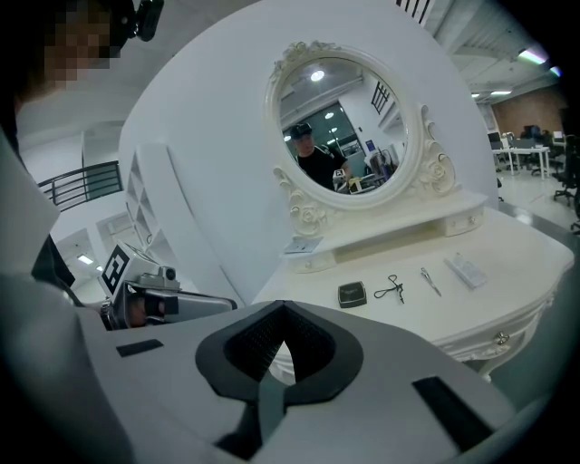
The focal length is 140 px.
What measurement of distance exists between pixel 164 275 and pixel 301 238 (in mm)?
498

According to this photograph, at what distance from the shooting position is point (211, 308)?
123mm

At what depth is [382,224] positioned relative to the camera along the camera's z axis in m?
0.39

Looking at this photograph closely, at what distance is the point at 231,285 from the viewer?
0.98 m

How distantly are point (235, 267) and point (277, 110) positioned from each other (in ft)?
3.04

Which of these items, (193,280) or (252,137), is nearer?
(252,137)

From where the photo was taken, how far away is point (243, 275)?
90.1 cm

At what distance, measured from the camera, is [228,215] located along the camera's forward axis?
76.3 centimetres

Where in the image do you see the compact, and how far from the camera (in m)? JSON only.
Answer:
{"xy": [352, 293], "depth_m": 0.296}

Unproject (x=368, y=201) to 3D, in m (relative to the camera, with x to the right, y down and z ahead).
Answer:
(0.279, -0.109, 0.433)

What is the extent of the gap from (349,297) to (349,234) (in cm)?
22.8

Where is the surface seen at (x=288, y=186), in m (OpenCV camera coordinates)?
(0.001, -0.185, 0.525)

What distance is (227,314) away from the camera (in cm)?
8.2

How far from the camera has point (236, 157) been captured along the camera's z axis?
0.63 metres

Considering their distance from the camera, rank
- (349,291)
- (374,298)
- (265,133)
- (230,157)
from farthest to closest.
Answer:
(230,157)
(265,133)
(349,291)
(374,298)

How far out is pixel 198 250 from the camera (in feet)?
2.76

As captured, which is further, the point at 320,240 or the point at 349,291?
the point at 320,240

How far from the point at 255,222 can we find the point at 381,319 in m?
0.66
